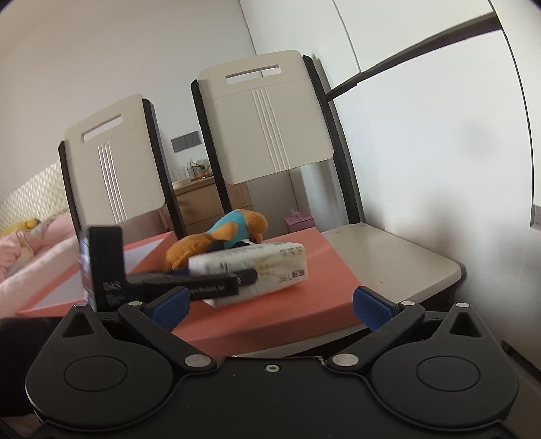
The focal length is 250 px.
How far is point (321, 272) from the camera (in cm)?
37.0
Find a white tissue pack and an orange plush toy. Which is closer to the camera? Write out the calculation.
White tissue pack: pixel (279, 264), depth ≈ 29.8 cm
Orange plush toy: pixel (241, 224), depth ≈ 43.2 cm
Depths: 29.8 < 43.2
Closer to the camera: white tissue pack
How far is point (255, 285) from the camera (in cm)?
27.8
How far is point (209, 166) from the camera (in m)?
1.368
